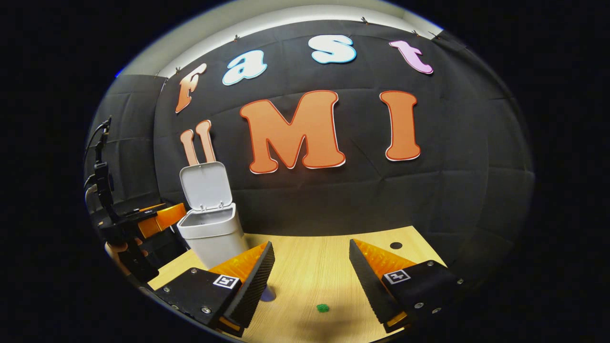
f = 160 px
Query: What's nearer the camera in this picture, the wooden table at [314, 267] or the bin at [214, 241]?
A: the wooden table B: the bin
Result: B: the bin
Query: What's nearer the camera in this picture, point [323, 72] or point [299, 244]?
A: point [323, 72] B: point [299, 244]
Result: A: point [323, 72]
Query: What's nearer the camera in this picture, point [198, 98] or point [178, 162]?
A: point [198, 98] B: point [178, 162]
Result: A: point [198, 98]
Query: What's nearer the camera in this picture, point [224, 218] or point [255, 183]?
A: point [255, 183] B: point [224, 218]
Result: B: point [224, 218]
